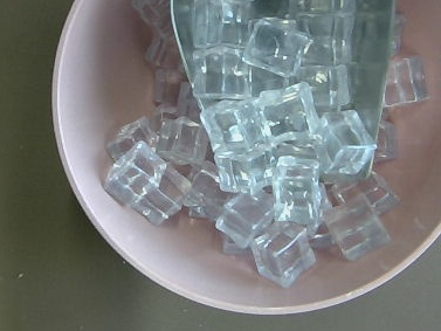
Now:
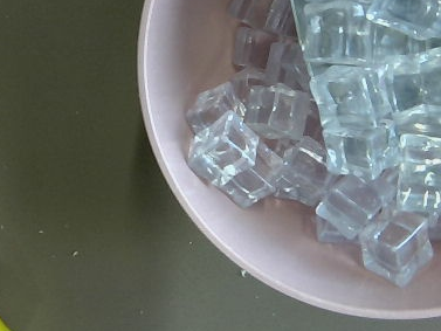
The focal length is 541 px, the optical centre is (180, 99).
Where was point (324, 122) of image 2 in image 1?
[215, 148]
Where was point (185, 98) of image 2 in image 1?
[106, 132]
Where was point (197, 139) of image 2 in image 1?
[114, 166]
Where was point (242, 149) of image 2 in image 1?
[152, 173]
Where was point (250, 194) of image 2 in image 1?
[164, 214]
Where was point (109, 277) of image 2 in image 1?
[51, 297]
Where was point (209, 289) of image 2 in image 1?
[142, 304]
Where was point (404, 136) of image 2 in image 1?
[280, 157]
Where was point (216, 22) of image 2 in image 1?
[136, 66]
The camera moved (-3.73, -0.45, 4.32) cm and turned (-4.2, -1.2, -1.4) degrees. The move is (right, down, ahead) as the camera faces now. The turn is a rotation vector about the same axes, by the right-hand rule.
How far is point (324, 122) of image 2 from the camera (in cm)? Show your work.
Same point in image 1: (215, 148)
Lens distortion: small
With the camera's turn undone = (215, 148) rotated by (4.2, 1.2, 1.4) degrees = (226, 109)
Shift in x = 226 - 324 = -98 px
Pixels from centre = 226 - 180 = 46 px
Depth = (focal length * move right - pixels from centre * move ahead) / shift = (541 * (-3.73) - 46 * 4.32) / (-98) = (-2017.93 - 198.72) / (-98) = -2216.65 / (-98) = 22.6 cm
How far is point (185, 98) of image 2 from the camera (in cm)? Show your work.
Same point in image 1: (106, 132)
Lens distortion: small
With the camera's turn undone = (106, 132) rotated by (4.2, 1.2, 1.4) degrees = (117, 91)
Shift in x = 117 - 185 = -68 px
Pixels from centre = 117 - 180 = -63 px
Depth = (focal length * move right - pixels from centre * move ahead) / shift = (541 * (-3.73) - (-63) * 4.32) / (-68) = (-2017.93 - (-272.16)) / (-68) = -1745.77 / (-68) = 25.7 cm
